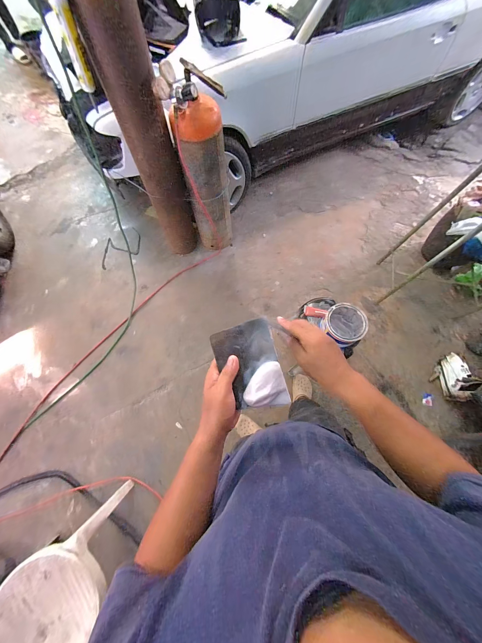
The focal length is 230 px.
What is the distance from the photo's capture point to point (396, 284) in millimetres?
1510

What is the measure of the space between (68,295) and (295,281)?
1719 millimetres

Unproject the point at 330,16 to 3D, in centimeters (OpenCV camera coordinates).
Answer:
(55.1, -186.9, 140.2)

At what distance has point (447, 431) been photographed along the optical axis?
1.408 m

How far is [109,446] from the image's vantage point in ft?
4.550

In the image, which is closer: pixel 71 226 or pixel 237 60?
pixel 237 60

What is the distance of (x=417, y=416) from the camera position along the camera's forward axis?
56.17 inches

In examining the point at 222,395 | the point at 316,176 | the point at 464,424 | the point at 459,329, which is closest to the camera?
the point at 222,395

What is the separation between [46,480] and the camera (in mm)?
1312

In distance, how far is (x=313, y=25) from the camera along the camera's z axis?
1.283 metres

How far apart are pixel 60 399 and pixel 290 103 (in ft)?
8.180

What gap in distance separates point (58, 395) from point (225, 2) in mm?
2446

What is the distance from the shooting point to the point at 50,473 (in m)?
1.335

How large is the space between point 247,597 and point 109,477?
5.045ft

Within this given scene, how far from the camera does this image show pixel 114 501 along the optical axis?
1.136m

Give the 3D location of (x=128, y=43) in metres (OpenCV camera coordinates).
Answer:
(-0.412, -1.020, 0.839)

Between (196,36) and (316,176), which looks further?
(316,176)

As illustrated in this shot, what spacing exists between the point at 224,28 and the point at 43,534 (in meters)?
2.959

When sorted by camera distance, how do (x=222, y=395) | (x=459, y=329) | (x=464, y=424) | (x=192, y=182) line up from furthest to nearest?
(x=459, y=329) > (x=464, y=424) > (x=192, y=182) > (x=222, y=395)

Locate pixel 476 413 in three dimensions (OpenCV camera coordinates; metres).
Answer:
(1.350, 0.525, 1.310)

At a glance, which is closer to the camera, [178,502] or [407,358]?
[178,502]

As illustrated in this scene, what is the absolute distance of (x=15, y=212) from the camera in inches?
79.14

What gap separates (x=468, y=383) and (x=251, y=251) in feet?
4.849
